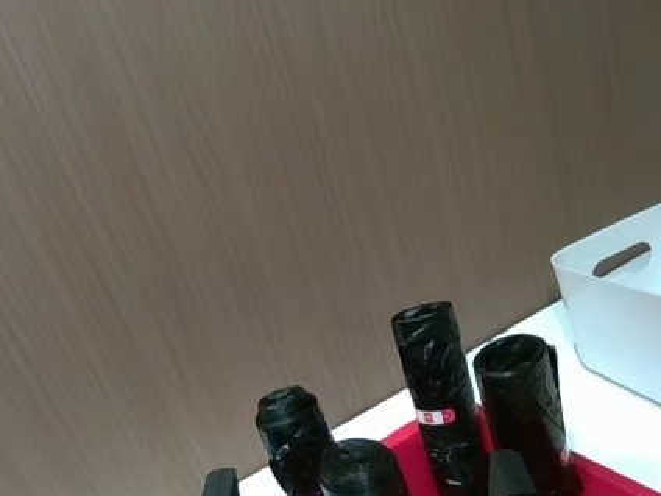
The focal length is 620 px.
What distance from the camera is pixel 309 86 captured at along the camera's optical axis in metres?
0.57

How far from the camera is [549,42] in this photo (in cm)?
68.5

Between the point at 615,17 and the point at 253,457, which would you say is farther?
the point at 615,17

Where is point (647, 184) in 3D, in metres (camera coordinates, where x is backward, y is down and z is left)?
(-0.791, -0.082, -0.411)

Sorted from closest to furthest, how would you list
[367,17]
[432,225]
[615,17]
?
[367,17]
[432,225]
[615,17]

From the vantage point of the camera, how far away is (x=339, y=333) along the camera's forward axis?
24.41 inches

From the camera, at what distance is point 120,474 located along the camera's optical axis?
541 mm

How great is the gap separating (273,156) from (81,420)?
284mm

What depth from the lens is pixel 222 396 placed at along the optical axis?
57.4cm

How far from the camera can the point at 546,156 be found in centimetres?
70.8

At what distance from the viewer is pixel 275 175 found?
0.57 metres

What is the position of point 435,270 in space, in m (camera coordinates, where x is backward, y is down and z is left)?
(-0.663, 0.025, -0.114)

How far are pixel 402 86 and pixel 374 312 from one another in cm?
22.9

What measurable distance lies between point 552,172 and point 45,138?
0.53 meters

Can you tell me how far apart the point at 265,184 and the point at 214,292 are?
0.355 feet

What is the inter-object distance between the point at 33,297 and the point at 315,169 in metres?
0.27

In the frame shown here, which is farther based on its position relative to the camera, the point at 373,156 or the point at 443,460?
the point at 373,156

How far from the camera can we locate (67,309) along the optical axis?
50.5 centimetres

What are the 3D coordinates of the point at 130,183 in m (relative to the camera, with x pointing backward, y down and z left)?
(-0.514, -0.053, 0.166)

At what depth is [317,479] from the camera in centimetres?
37.6

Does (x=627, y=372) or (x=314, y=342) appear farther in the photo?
(x=314, y=342)

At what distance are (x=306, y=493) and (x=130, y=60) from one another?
0.36 m

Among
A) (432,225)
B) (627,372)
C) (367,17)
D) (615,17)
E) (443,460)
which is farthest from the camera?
(615,17)
